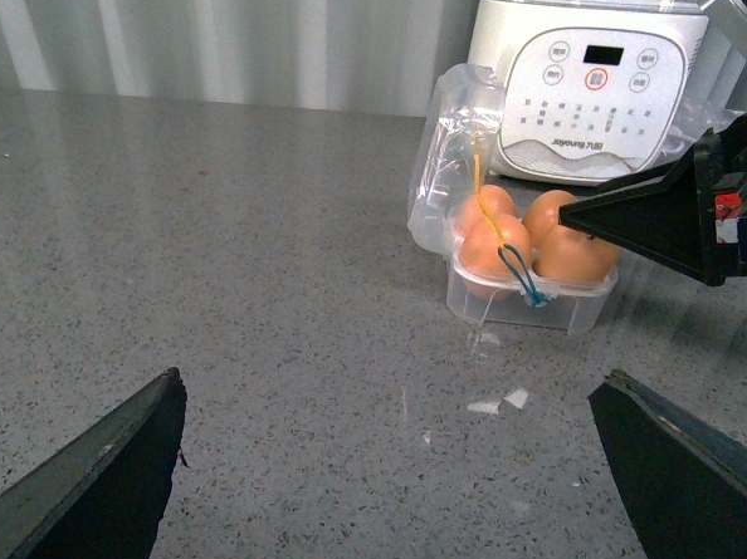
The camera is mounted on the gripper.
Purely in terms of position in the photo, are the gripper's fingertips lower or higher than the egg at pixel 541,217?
lower
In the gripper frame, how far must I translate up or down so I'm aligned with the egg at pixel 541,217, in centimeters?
down 6.0
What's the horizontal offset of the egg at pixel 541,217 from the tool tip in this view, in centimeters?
right 12.3
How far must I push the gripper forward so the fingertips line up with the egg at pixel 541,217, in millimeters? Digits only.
232
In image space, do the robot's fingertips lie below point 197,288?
yes
